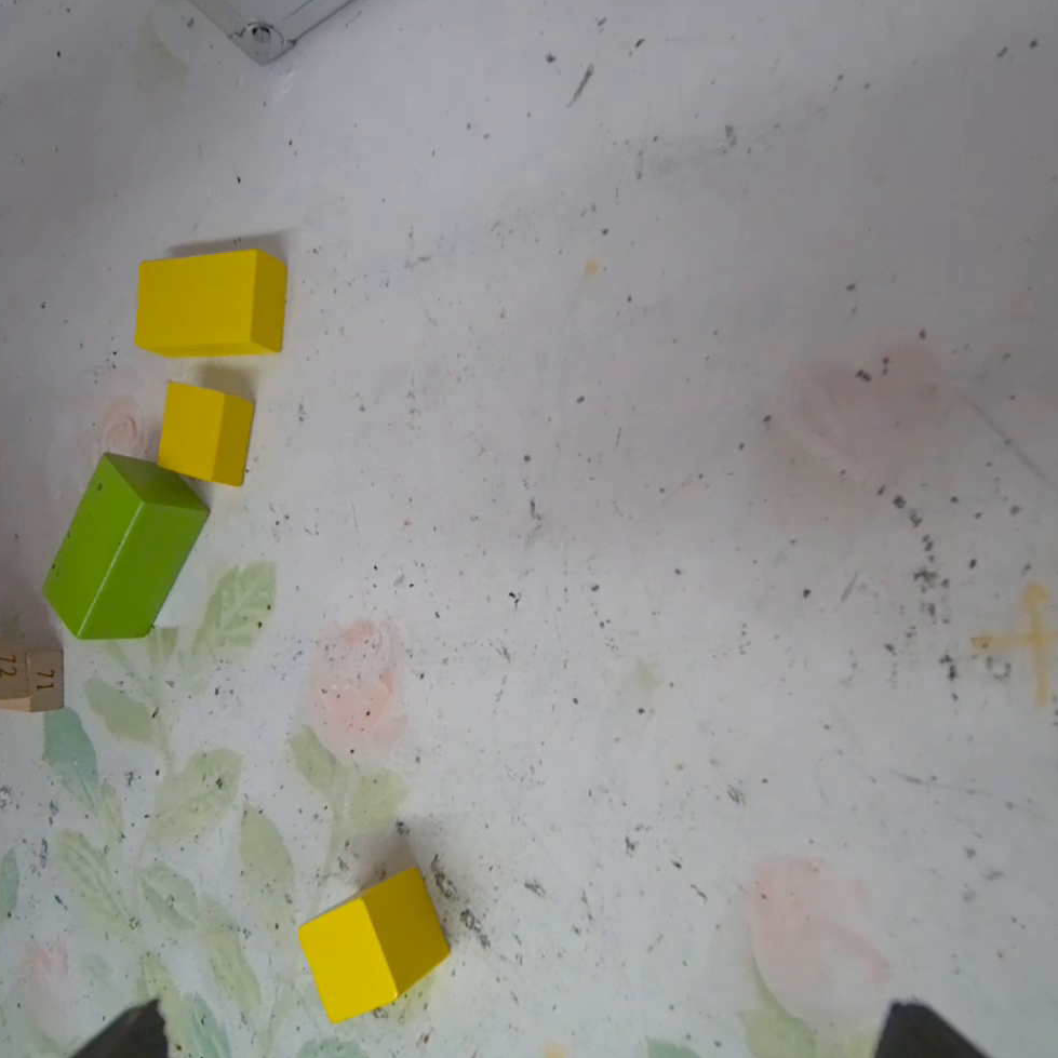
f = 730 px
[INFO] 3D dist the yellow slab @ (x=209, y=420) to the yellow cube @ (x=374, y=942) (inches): 7
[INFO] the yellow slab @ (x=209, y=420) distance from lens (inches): 10
